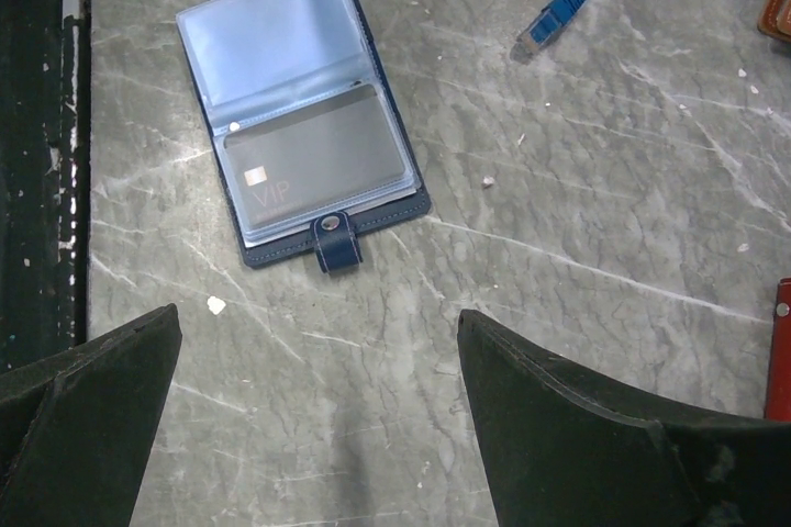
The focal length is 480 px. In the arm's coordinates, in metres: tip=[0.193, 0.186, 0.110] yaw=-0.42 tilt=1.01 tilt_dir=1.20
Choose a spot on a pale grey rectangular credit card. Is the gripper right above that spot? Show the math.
Pale grey rectangular credit card: at (320, 154)
Going straight down, the gripper lands at: (340, 322)
Error right in the image ≈ -0.009 m
Error up in the image ≈ 0.087 m
Image right, in the arm's axes = (cos(yaw), sin(yaw)) = (cos(-0.42), sin(-0.42)) = (0.913, -0.408)
Image up, in the arm's axes = (-sin(yaw), cos(yaw)) = (0.408, 0.913)
Move = error right * image right + error up * image up = -0.009 * (0.913, -0.408) + 0.087 * (0.408, 0.913) = (0.027, 0.083) m
New position = tip + move = (0.193, 0.186) + (0.027, 0.083) = (0.220, 0.269) m
Length of the move = sqrt(0.027^2 + 0.083^2) = 0.087 m
Lined up (within 0.02 m)? 0.087 >= 0.02, so no
